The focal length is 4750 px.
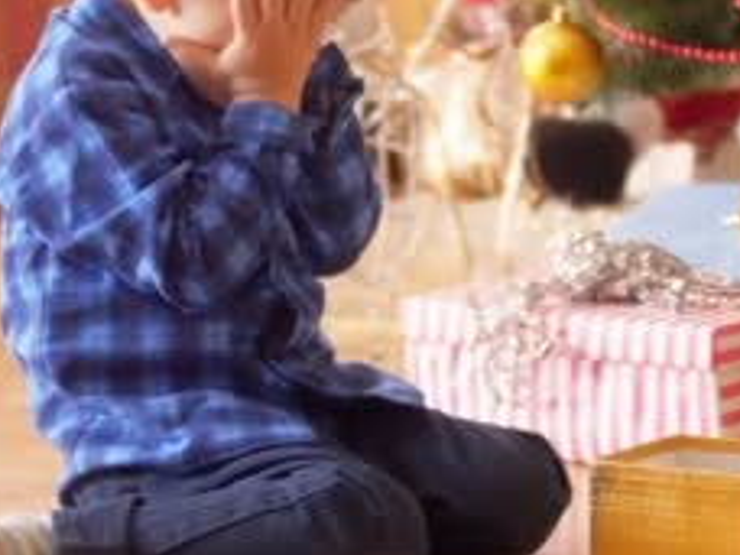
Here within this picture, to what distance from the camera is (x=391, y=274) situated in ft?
15.1

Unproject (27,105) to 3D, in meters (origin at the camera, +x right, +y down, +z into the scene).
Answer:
(-0.20, -0.10, 2.77)

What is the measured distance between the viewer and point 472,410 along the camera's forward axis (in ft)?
11.5

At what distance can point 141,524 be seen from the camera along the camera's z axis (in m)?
2.69

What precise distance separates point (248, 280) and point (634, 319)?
61 centimetres

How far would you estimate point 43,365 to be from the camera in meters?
2.81

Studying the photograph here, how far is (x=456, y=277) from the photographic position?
15.7 feet

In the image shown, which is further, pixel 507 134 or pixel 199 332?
pixel 507 134

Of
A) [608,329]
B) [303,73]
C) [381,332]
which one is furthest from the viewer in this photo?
[381,332]

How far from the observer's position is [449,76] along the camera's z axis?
4.91m

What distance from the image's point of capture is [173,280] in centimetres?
268

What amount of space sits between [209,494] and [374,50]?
6.34 ft

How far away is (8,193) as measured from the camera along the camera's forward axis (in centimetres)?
276

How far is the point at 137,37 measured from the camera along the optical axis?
2782 mm

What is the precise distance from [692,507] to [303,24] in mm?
359

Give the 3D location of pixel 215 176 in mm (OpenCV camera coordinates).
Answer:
(-87, -57, 2681)

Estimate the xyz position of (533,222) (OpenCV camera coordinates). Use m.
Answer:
(0.18, -0.06, 5.19)

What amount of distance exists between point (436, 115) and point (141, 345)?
6.70ft

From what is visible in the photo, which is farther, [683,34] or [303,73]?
[683,34]

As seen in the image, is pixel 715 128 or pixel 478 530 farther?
pixel 715 128

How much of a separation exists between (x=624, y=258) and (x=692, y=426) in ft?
0.63

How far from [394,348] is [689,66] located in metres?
0.44

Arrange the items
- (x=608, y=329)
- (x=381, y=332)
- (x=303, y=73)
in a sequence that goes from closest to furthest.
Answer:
(x=303, y=73), (x=608, y=329), (x=381, y=332)
